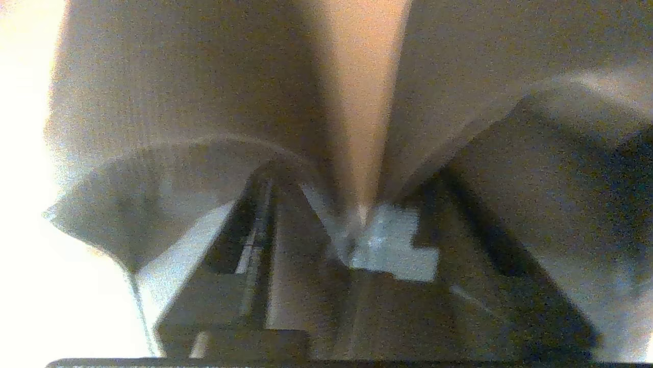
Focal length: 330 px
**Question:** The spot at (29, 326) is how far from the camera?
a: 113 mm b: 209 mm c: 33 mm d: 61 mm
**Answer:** b

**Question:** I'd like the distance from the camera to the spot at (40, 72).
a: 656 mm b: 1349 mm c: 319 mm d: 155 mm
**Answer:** d

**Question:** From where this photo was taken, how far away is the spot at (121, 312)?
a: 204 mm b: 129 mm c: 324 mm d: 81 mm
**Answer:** a

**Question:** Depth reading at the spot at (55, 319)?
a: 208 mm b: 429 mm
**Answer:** a

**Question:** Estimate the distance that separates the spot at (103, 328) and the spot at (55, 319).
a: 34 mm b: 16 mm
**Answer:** a

